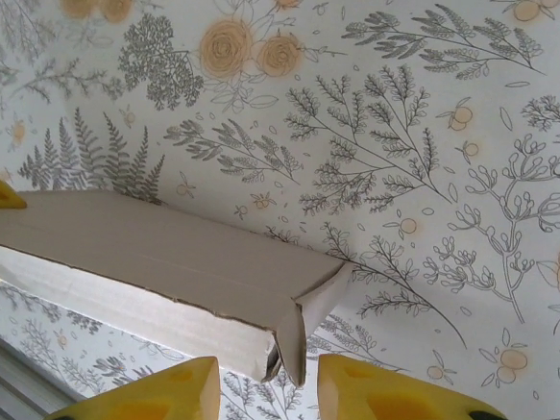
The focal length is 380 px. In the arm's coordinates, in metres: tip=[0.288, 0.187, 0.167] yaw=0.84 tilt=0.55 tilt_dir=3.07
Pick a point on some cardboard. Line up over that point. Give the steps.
Cardboard: pixel (191, 284)
Spot straight below the gripper: (297, 342)
Error right in the picture: about -0.040 m
Error up in the picture: about 0.016 m
Picture right, in the arm's axes = (cos(yaw), sin(yaw)) = (cos(0.84), sin(0.84)) = (0.667, 0.745)
Picture up, in the arm's axes = (-sin(yaw), cos(yaw)) = (-0.745, 0.667)
Move = error right * picture right + error up * picture up = -0.040 * (0.667, 0.745) + 0.016 * (-0.745, 0.667) = (-0.039, -0.019) m
Goal = tip + move = (0.288, 0.187) + (-0.039, -0.019) = (0.249, 0.168) m
Distance to move = sqrt((-0.039)^2 + (-0.019)^2) = 0.043 m
Lined up already (within 0.02 m)? 0.043 >= 0.02, so no
